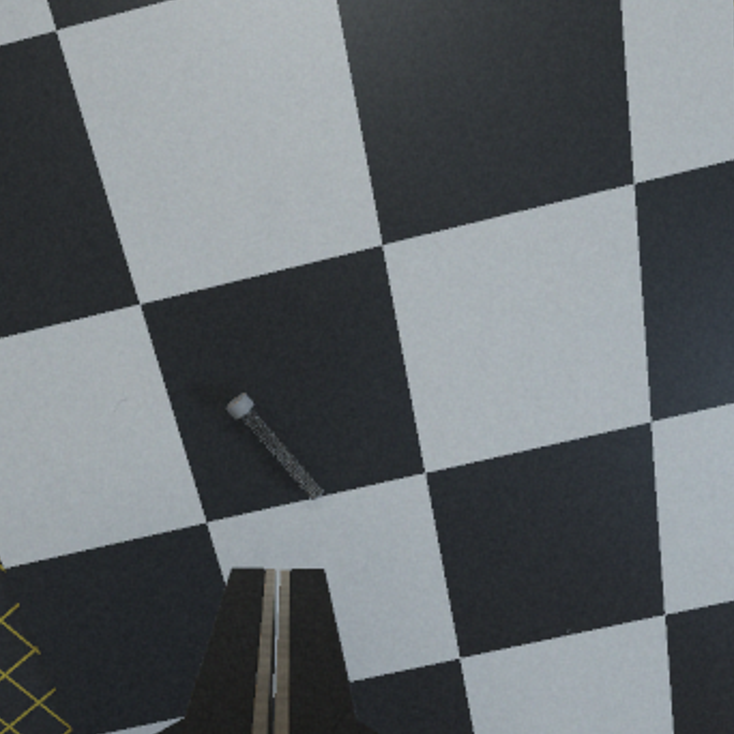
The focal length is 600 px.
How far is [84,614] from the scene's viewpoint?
0.506 ft

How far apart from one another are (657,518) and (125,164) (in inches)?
6.45

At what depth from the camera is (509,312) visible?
154mm

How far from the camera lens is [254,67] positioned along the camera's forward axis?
0.134 m

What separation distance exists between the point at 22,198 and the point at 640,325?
5.94 inches

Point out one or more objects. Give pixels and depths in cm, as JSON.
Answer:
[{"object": "bolt", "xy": [273, 443], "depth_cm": 14.7}]

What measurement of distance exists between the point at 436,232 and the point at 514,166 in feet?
0.073

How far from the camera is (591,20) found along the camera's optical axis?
143mm

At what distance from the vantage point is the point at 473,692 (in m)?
0.177

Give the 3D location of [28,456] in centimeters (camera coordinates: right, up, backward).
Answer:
(-8.7, -2.3, -14.3)

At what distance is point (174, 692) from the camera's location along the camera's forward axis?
16.3 centimetres

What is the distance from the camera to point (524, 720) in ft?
0.596

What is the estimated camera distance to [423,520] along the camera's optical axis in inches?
6.40

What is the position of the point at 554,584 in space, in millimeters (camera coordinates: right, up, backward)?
(52, -62, -173)
